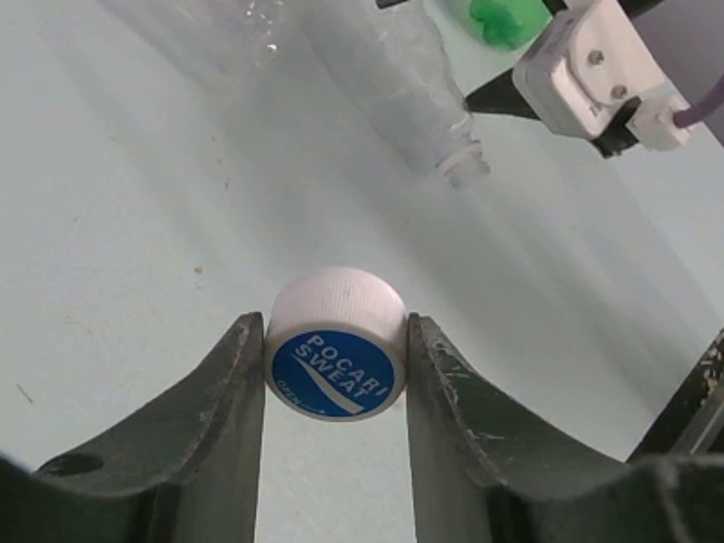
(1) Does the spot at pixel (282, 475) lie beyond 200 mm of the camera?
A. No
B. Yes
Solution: B. Yes
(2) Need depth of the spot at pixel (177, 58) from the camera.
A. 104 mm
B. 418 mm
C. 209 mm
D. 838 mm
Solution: B. 418 mm
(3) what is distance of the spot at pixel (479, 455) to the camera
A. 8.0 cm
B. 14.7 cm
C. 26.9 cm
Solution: A. 8.0 cm
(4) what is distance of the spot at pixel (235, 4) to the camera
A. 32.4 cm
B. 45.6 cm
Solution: B. 45.6 cm
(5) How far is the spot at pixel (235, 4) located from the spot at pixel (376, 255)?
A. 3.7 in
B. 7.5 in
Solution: B. 7.5 in
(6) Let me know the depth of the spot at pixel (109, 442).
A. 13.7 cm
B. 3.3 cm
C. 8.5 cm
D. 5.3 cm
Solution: C. 8.5 cm
